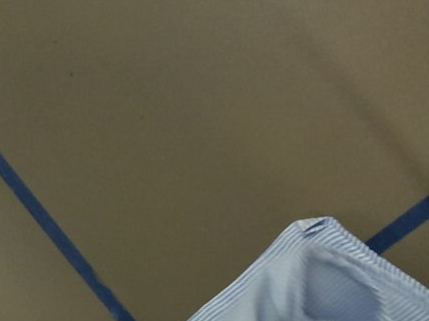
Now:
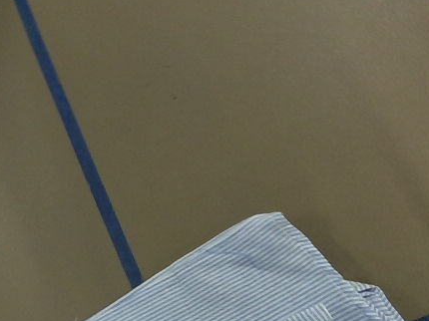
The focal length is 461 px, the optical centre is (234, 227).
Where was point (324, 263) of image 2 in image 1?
moved
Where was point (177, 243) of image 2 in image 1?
[122, 224]
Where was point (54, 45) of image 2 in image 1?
out of view
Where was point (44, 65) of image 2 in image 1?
out of view
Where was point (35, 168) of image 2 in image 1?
out of view
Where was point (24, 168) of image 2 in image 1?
out of view
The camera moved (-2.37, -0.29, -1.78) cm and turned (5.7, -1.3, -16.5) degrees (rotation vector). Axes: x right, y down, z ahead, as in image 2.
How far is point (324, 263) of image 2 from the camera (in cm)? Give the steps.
Match in image 1: it moved, so can't triangulate
Estimated depth ≈ 25.4 cm
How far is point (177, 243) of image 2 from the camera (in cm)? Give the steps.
Match in image 1: (122, 224)
Lens distortion: small
With the camera's turn undone = (122, 224) rotated by (-5.7, 1.3, 16.5) degrees = (132, 239)
Disparity in x = 132 - 177 = -45 px
Pixels from centre = 132 - 234 = -102 px
Depth = (focal length · move right - pixels from centre · move ahead) / disparity = (461 · (-2.37) - (-102) · (-1.78)) / (-45) = (-1092.57 - 181.56) / (-45) = -1274.13 / (-45) = 28.3 cm
